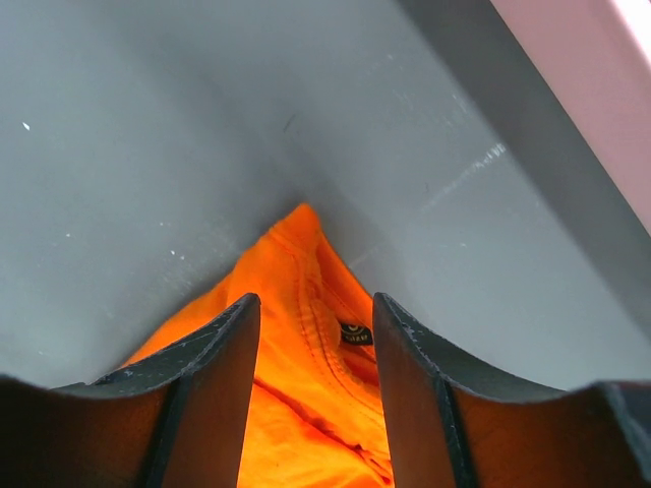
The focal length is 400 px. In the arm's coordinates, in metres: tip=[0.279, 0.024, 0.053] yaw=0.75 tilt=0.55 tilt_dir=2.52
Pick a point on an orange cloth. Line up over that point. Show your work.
Orange cloth: pixel (315, 426)
Going straight down, the gripper lands at: (321, 280)
Offset right in the picture ~ -0.003 m
Offset up in the picture ~ -0.084 m
Picture right, in the arm's axes = (cos(yaw), sin(yaw)) = (cos(0.75), sin(0.75)) = (0.732, 0.682)
Picture up, in the arm's axes = (-sin(yaw), cos(yaw)) = (-0.682, 0.732)
Move = offset right * picture right + offset up * picture up = -0.003 * (0.732, 0.682) + (-0.084) * (-0.682, 0.732) = (0.055, -0.064) m
Goal = tip + move = (0.279, 0.024) + (0.055, -0.064) = (0.334, -0.040) m
Length of the move = sqrt(0.055**2 + (-0.064)**2) = 0.084 m
Lined up before moving (within 0.02 m)? 0.084 >= 0.02, so no
